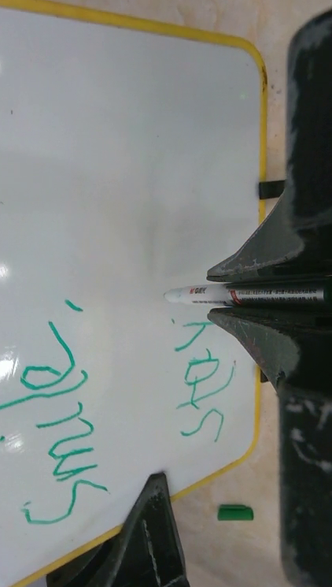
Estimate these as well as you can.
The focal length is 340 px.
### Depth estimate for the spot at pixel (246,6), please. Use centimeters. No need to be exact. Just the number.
25

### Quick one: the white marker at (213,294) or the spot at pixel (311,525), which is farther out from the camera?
white marker at (213,294)

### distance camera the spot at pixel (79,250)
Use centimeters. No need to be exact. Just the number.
20

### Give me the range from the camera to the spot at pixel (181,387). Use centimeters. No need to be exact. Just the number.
27

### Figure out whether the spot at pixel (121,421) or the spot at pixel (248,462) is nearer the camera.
spot at pixel (121,421)

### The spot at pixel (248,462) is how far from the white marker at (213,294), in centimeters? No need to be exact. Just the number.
30

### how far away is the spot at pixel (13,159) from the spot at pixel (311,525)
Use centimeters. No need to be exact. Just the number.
19

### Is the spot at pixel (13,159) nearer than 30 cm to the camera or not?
yes

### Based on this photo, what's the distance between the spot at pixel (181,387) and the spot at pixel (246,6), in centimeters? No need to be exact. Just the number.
30

